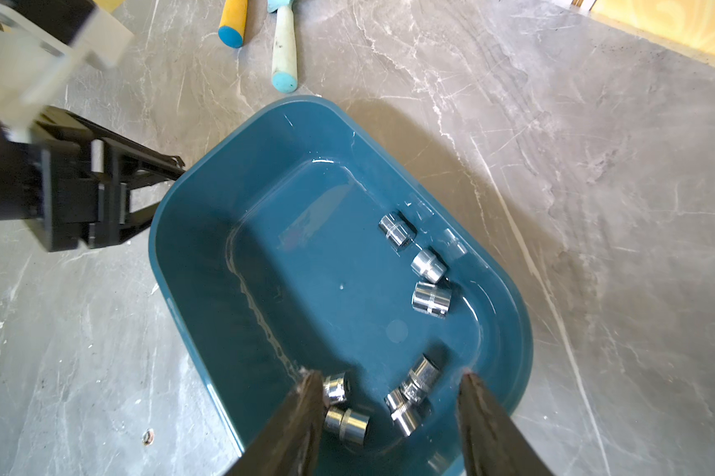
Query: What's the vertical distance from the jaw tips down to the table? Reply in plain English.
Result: The drop is 12.3 centimeters.
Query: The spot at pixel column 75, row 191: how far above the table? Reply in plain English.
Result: It's 11.6 centimeters up.
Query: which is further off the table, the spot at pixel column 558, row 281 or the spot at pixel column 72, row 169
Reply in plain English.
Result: The spot at pixel column 72, row 169 is higher.
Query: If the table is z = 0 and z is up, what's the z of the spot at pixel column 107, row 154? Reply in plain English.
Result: It's 11.4 centimeters up.
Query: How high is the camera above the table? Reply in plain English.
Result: The camera is at 22.9 centimeters.
